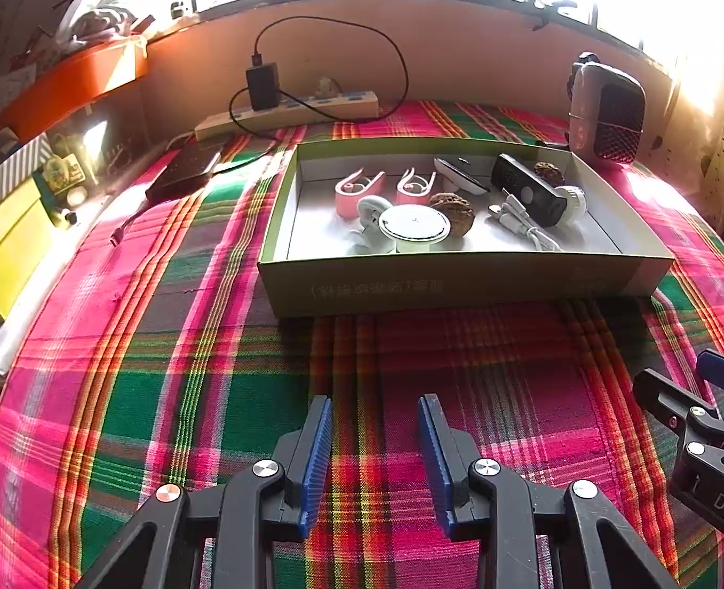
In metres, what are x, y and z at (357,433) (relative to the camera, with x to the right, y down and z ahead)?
(-0.002, 0.053, 0.119)

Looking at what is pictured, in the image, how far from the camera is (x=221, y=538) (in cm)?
4.9

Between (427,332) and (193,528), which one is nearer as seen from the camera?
(193,528)

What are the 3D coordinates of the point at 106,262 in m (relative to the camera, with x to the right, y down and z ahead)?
(-0.214, -0.032, 0.214)

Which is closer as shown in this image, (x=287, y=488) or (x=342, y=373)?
(x=287, y=488)

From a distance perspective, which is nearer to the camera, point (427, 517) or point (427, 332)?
point (427, 517)

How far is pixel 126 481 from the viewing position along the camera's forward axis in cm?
10.1

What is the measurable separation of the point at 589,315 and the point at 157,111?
0.657 metres

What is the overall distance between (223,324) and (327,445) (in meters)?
0.093

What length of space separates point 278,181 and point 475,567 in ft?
0.945

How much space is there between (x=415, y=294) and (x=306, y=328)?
0.177ft

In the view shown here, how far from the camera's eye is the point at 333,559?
0.278ft

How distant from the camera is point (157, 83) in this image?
0.396 meters

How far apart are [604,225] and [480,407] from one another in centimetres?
19.5

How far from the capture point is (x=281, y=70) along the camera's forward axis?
43.1 centimetres

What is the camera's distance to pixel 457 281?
14.4cm

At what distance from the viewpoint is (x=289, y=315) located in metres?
0.156

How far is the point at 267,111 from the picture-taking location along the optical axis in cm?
38.2

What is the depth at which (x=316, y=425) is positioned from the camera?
0.096 metres

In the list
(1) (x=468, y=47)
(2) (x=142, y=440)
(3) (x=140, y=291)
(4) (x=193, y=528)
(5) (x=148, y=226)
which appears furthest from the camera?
(1) (x=468, y=47)

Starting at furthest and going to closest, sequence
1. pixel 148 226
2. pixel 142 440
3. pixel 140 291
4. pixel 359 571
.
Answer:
pixel 148 226 > pixel 140 291 > pixel 142 440 > pixel 359 571

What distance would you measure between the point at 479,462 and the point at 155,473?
0.421 ft

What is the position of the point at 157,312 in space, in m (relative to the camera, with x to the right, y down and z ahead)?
(-0.123, 0.008, 0.170)
